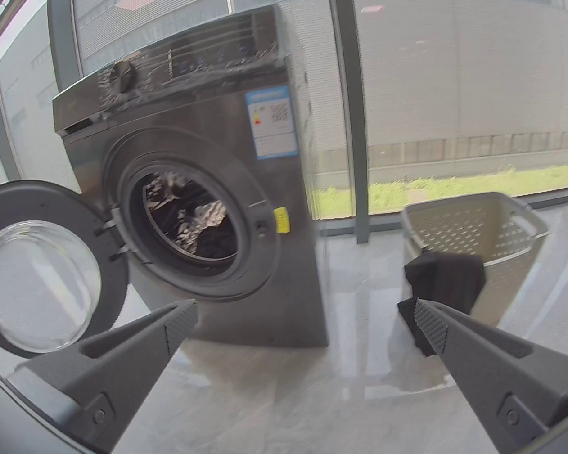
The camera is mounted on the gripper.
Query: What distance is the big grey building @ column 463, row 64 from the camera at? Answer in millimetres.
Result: About 630mm.
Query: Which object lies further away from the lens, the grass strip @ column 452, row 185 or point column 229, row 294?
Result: The grass strip @ column 452, row 185.
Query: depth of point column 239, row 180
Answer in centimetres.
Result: About 41.1cm.
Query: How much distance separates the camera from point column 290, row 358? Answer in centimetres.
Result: About 69.1cm.
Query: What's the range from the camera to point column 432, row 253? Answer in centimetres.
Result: About 44.0cm.
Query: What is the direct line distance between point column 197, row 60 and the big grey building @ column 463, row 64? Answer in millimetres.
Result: About 999mm.
